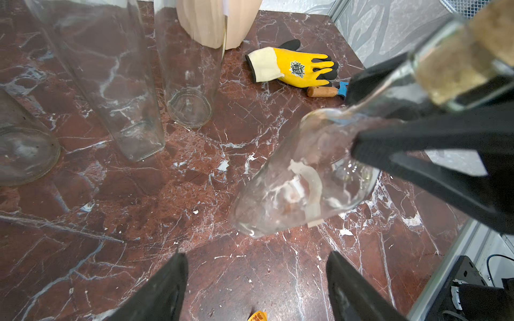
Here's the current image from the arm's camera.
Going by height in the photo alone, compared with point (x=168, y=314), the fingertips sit higher.
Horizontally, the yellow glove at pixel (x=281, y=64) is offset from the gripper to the right.
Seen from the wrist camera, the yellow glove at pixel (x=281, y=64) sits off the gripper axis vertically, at 8.5 centimeters up.
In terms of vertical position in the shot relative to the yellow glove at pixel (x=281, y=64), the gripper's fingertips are further down.
